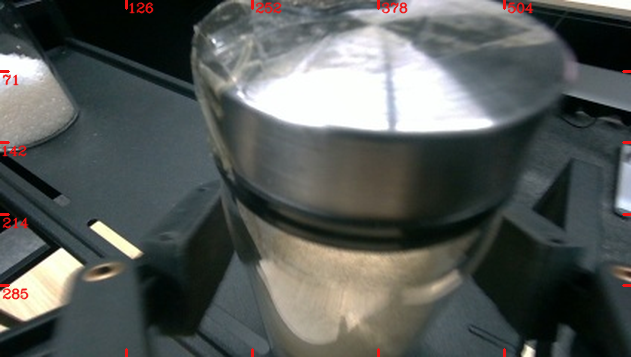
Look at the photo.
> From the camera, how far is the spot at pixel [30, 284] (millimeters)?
453
